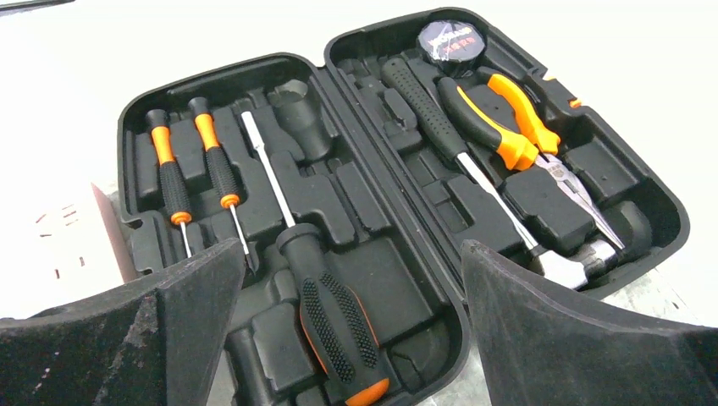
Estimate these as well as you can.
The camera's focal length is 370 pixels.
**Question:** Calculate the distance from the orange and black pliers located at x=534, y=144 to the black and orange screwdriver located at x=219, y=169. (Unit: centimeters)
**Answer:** About 21 cm.

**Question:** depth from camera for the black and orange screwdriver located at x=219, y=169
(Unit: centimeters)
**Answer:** About 23 cm.

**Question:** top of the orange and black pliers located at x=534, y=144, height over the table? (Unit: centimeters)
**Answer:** About 3 cm.

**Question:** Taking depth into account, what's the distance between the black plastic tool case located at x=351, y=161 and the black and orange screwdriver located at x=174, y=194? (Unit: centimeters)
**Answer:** About 11 cm.

